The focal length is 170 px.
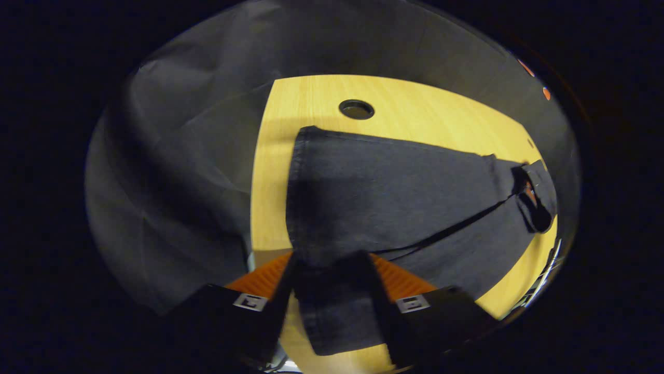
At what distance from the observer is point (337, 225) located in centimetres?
13.7

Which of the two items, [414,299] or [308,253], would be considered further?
[308,253]

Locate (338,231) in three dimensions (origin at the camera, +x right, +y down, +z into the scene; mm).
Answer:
(6, 38, 135)

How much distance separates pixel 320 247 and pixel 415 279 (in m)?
0.079

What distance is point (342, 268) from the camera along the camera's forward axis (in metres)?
0.122

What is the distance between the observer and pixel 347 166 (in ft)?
0.538

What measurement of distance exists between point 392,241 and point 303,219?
0.083m

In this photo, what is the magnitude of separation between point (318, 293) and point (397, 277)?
0.219 ft

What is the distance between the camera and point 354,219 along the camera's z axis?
5.50 inches

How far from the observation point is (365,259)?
12.3cm

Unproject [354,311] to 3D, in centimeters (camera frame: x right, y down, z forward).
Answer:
(2.0, 12.0, 10.8)

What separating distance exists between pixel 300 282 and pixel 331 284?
26 millimetres

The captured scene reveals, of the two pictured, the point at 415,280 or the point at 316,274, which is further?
the point at 316,274

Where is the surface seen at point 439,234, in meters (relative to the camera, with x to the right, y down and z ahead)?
(0.111, 0.050, 0.140)

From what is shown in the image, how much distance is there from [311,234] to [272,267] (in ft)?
0.149

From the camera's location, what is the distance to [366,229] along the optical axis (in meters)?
0.137

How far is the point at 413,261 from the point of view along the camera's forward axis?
13.0 cm

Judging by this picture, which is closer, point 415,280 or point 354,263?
point 415,280

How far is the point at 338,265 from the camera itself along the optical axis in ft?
0.403

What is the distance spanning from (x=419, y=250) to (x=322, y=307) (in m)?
0.107

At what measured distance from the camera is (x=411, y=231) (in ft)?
0.456
